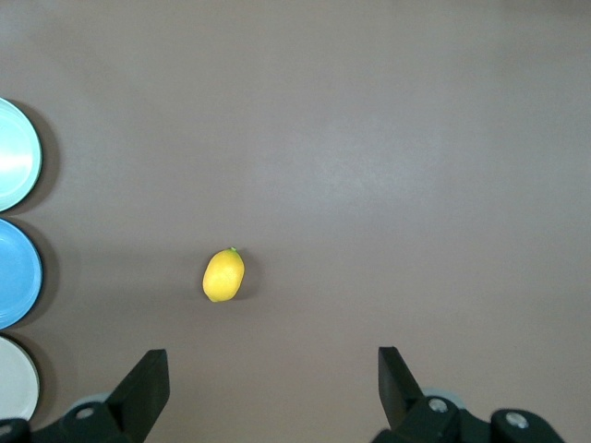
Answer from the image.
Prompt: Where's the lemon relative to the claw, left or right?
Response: Left.

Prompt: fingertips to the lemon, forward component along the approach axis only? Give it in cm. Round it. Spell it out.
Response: Thirty-nine centimetres.

